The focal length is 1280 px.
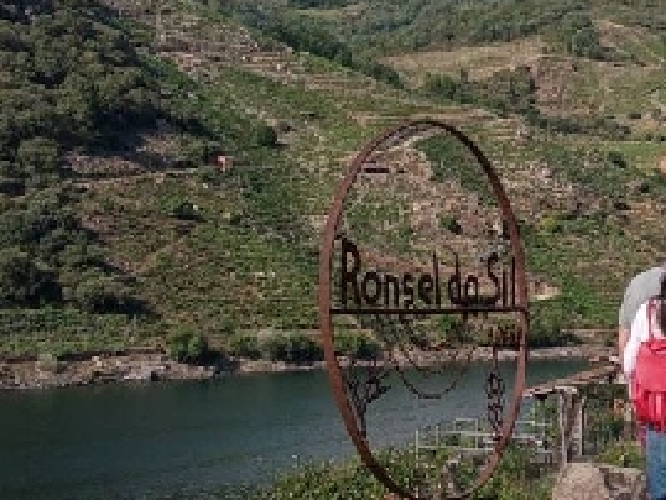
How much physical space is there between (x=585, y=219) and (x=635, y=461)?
49.4 meters

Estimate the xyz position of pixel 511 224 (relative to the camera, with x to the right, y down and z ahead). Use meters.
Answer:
(0.71, -0.10, 5.10)

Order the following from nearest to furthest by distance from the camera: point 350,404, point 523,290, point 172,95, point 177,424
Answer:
point 350,404
point 523,290
point 177,424
point 172,95

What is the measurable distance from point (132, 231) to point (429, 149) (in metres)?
15.0

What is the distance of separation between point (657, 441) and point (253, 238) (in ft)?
177

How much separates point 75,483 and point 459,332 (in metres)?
25.8

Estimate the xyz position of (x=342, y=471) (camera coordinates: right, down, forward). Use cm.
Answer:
(16, 355, 2053)

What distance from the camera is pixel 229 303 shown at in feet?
175

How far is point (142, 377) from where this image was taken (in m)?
47.4

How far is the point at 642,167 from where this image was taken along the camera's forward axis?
78.9 meters

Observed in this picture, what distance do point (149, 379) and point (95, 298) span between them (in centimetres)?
630

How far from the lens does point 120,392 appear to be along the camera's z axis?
4480 centimetres

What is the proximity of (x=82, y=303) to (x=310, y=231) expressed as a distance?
13410 millimetres

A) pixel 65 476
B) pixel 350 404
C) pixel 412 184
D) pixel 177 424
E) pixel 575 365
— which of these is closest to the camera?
pixel 350 404

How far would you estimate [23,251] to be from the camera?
2110 inches

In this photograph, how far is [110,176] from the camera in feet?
209

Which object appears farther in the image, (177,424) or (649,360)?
(177,424)

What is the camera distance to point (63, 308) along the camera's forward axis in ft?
171

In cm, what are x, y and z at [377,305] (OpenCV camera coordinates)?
(16, 20, 450)

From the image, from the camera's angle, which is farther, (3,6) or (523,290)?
(3,6)

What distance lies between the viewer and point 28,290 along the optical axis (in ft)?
170

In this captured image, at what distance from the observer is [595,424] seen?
20.1 m

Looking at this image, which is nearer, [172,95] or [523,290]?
[523,290]
